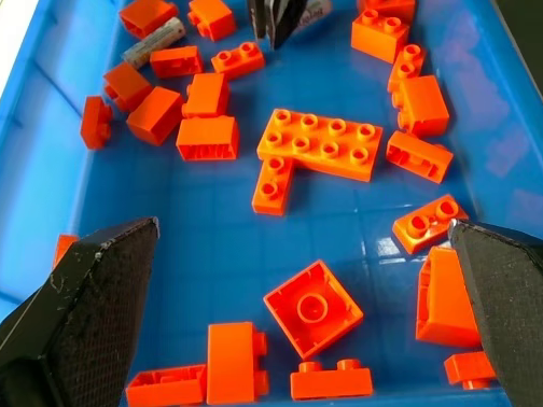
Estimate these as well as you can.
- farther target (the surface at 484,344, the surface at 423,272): the surface at 423,272
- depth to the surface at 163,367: 17 cm
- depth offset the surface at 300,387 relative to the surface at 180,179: -7 cm
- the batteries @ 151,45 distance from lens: 26 cm
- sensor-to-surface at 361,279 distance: 19 cm
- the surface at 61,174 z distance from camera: 21 cm
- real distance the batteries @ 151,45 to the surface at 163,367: 19 cm
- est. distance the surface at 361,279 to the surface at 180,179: 10 cm
